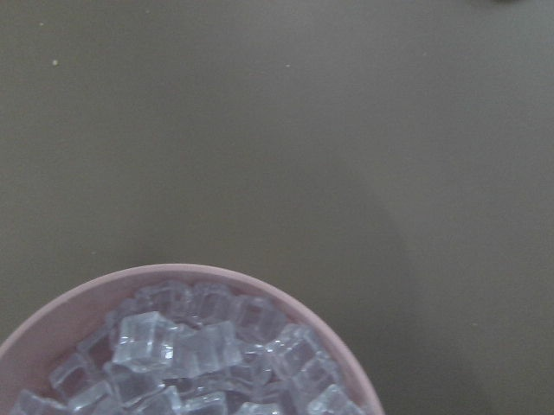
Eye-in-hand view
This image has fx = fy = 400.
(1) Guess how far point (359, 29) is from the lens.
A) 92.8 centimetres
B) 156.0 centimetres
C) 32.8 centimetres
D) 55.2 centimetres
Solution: C) 32.8 centimetres
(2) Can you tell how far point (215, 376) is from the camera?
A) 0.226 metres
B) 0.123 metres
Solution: A) 0.226 metres
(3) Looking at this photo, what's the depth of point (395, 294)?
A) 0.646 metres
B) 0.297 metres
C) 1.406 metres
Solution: B) 0.297 metres
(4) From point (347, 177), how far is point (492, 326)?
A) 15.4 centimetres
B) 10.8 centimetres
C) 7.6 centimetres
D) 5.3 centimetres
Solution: A) 15.4 centimetres
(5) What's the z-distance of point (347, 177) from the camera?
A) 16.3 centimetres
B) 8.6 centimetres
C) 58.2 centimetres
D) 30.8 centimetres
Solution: D) 30.8 centimetres
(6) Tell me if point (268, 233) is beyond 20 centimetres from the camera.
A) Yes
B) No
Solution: A) Yes
